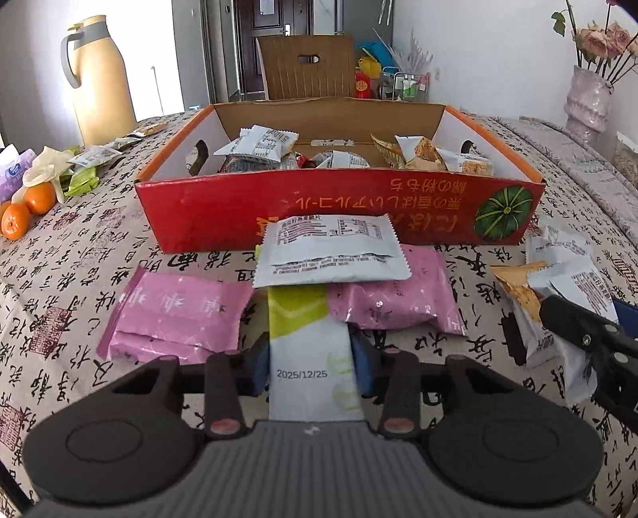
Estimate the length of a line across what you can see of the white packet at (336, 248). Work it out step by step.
Real size ≈ 8.4 cm
Opposite edges: (261, 252), (399, 245)
Size in the image = √((399 − 261)² + (252 − 245)²) = 138 px
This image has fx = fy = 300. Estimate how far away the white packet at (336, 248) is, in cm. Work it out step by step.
Depth = focal length × real size ÷ size in the image = 300 × 8.4 ÷ 138 = 18.3 cm
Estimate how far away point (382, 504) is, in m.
0.037
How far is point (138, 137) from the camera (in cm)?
48.5
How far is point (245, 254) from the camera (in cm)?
22.6
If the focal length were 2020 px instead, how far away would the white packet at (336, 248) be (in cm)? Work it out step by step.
Depth = focal length × real size ÷ size in the image = 2020 × 8.4 ÷ 138 = 123.0 cm
